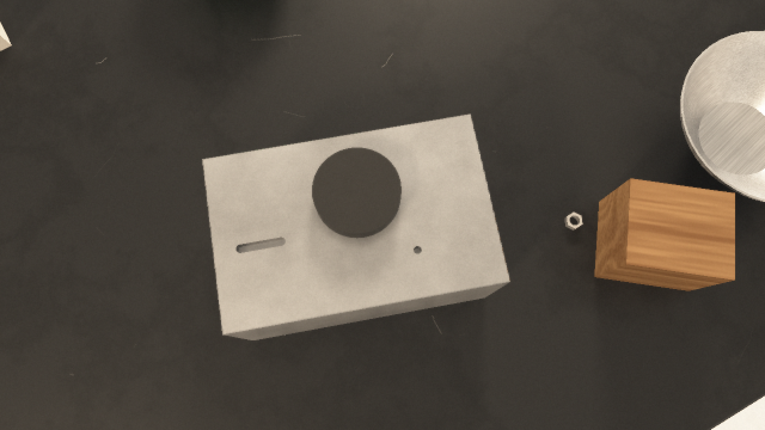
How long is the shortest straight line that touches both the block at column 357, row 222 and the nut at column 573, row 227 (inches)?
2.5
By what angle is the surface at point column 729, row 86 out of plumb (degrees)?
44
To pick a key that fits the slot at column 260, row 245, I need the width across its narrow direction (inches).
0.2
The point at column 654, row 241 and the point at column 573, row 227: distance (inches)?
2.3
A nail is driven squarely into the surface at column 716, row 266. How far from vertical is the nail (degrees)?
0
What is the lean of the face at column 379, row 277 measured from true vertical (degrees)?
90
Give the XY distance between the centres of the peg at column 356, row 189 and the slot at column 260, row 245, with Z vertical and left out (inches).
2.2
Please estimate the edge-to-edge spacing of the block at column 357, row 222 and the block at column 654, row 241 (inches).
2.8
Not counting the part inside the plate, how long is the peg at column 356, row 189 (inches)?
0.4
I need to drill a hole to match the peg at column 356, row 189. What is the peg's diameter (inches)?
1.8
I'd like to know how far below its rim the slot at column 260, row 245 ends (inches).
0.2
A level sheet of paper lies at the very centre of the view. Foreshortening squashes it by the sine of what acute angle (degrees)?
76
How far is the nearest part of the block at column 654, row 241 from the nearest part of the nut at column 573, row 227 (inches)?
0.5
